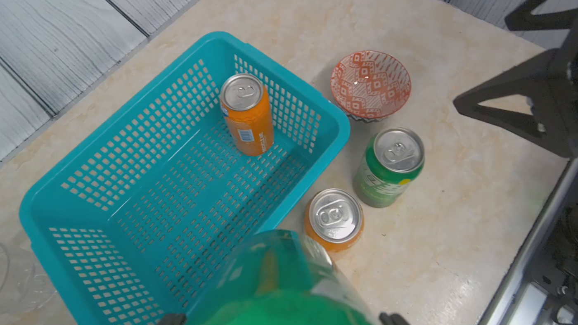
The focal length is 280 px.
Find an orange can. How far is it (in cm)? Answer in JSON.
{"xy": [243, 93], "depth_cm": 34.6}
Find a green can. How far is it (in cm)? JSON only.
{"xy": [392, 163], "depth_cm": 30.0}
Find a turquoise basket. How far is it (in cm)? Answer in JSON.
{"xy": [138, 213], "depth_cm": 41.9}
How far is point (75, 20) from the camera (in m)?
0.48
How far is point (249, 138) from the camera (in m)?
0.38
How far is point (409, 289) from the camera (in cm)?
35.2
